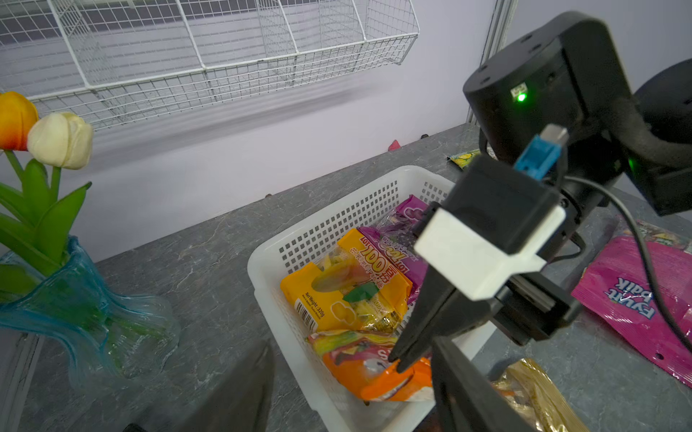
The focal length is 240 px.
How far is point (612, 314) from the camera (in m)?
0.35
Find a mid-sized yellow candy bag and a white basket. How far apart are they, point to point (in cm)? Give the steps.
Mid-sized yellow candy bag: pixel (349, 291), depth ≈ 32.9 cm
White basket: pixel (304, 242), depth ≈ 38.2 cm
Gap in the image plane ≈ 9.2 cm
Depth gap = 38.2 − 32.9 = 5.3 cm
Straight-line distance = √(gap in the image plane² + depth gap²) = √(9.2² + 5.3²) = 10.6 cm
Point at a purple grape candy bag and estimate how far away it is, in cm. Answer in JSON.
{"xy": [611, 290], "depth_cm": 37.2}
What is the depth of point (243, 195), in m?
0.57
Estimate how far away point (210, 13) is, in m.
0.39
